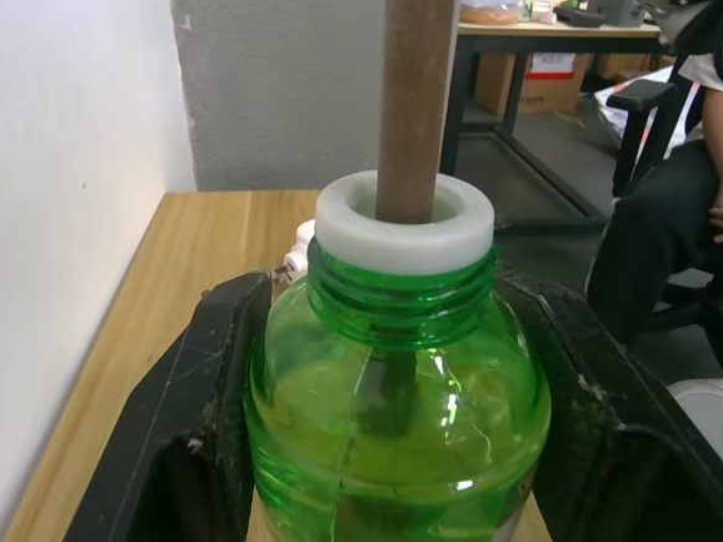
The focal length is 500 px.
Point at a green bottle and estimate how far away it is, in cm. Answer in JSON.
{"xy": [410, 329], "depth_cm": 6.3}
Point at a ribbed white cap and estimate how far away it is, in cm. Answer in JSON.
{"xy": [447, 244], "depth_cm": 5.9}
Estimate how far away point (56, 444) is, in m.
0.275
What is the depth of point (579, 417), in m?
0.062
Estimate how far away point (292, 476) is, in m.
0.066
